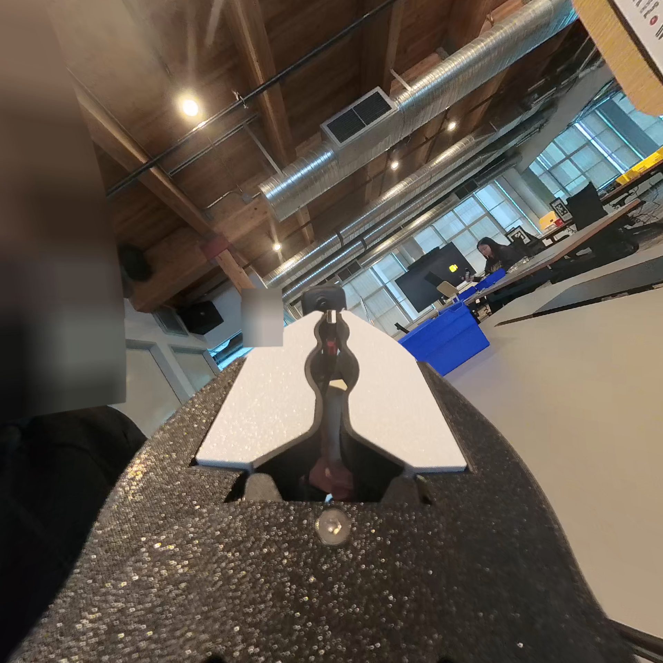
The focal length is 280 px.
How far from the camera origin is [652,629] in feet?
0.31

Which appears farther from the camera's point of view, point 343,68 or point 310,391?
point 343,68

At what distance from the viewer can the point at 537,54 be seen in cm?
431.2

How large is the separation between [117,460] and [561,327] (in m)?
0.58

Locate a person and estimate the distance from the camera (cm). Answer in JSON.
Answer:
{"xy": [495, 258], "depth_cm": 351.7}

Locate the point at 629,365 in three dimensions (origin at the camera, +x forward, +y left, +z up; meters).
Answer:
(0.224, -0.240, -0.027)

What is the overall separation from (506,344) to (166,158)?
10.732 feet

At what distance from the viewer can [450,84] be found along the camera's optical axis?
283.8cm

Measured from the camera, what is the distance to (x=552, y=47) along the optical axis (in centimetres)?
436.9

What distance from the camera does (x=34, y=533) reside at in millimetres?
200

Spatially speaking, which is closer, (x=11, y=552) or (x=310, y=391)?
(x=310, y=391)

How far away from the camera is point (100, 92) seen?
6.462 feet

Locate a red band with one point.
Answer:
[330, 346]

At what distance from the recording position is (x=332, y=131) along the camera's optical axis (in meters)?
2.64

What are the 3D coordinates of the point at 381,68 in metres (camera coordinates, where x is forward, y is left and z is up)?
(2.797, -0.502, 2.641)

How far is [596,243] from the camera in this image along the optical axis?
214.5 centimetres

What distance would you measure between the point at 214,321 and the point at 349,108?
344.8 cm

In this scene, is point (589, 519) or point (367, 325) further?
point (589, 519)

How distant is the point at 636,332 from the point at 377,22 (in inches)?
140.11
